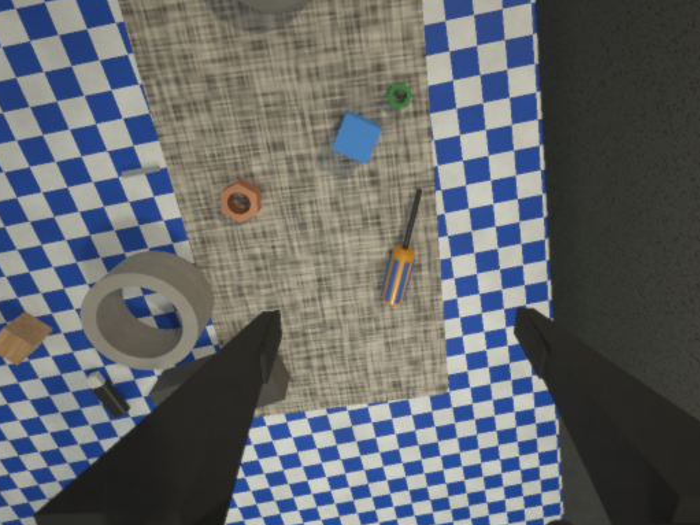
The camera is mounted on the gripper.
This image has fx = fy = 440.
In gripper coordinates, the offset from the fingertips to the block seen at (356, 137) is 17 millimetres to the left, 19 millimetres up and 249 millimetres forward.
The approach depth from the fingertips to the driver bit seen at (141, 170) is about 273 millimetres.
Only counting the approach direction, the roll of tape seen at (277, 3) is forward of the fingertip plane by 255 millimetres.
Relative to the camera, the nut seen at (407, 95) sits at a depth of 373 millimetres.
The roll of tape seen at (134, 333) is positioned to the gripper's left.
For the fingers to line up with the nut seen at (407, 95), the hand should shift 26 millimetres to the right.
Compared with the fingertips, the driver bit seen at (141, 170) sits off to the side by 210 millimetres to the left.
